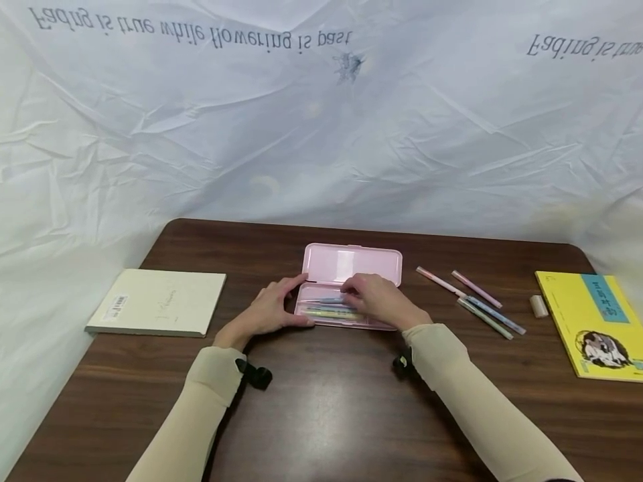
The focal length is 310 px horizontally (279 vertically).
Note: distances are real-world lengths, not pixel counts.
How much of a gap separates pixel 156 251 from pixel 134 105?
0.351 m

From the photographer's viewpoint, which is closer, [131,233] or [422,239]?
[131,233]

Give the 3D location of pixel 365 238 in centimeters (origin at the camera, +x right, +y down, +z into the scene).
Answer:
(10.7, -0.6, 74.3)

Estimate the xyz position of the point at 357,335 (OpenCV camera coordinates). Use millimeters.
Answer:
(67, 193, 568)

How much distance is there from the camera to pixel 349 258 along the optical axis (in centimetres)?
62.7

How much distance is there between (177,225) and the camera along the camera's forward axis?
765mm

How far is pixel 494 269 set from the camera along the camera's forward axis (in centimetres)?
66.1

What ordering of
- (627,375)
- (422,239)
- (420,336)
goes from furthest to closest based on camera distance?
(422,239) > (627,375) > (420,336)

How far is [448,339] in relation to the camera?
0.430m

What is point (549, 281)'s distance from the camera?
24.74 inches

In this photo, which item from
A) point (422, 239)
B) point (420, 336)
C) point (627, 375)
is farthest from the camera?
point (422, 239)

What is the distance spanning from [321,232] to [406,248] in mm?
210

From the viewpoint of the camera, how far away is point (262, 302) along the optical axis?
1.799 ft

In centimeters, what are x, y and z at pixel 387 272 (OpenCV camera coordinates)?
(13.2, 7.1, 61.2)

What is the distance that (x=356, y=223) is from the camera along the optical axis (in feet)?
2.313

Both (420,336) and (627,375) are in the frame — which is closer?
(420,336)

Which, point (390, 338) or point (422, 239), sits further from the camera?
point (422, 239)

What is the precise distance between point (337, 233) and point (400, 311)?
33.1 cm

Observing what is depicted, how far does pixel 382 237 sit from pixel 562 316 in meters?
0.405

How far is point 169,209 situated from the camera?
2.400ft

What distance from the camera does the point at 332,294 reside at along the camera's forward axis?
0.617 m

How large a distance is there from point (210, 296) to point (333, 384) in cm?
29.7

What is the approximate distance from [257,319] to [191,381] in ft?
0.418
